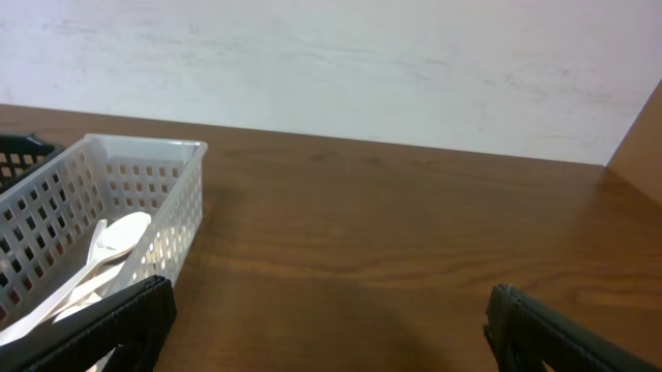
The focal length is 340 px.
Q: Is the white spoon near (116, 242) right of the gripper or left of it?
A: left
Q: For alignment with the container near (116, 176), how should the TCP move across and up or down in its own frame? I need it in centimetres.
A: left by 19.2 / down by 4.6
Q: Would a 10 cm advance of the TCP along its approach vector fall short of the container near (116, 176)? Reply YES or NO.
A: YES
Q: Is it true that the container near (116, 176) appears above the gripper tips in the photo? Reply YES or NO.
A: YES
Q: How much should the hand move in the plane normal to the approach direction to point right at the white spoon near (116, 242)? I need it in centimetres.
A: left by 16.8 / down by 8.0
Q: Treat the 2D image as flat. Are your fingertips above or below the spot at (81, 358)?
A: above
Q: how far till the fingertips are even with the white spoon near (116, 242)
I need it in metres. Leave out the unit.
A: 0.148
